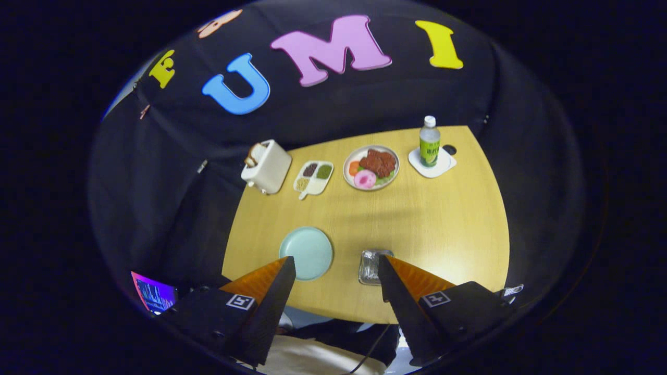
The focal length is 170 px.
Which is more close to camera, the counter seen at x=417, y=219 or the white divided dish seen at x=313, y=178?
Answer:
The counter.
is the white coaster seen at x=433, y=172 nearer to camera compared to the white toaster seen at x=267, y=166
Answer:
Yes.
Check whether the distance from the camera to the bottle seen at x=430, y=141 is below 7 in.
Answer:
No.
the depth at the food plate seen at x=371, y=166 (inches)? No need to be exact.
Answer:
23 in.
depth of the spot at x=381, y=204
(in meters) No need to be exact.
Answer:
0.52 m.
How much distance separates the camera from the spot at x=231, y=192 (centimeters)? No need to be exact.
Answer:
111 cm.
